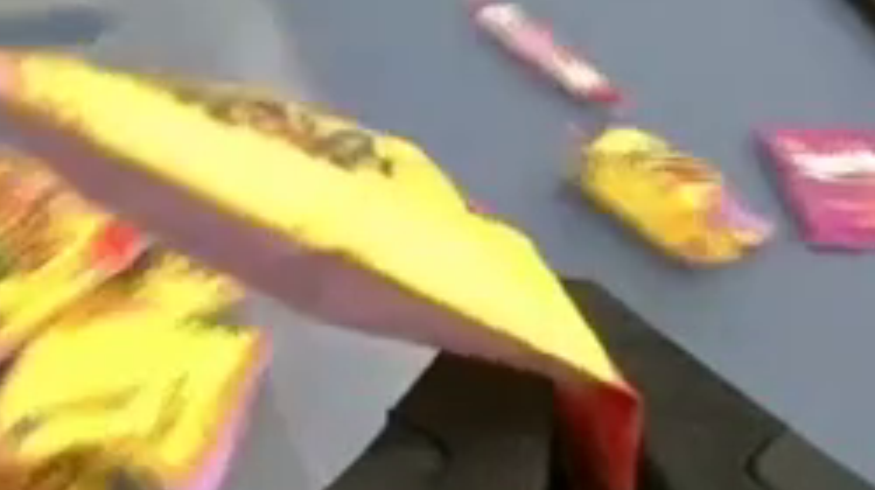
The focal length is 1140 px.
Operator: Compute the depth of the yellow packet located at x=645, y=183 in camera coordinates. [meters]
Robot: about 0.443 meters
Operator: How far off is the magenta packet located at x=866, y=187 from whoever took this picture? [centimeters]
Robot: about 50.4 centimeters
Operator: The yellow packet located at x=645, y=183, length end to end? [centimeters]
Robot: about 7.3 centimeters
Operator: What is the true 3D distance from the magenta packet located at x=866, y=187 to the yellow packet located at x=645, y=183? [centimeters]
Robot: about 12.5 centimeters
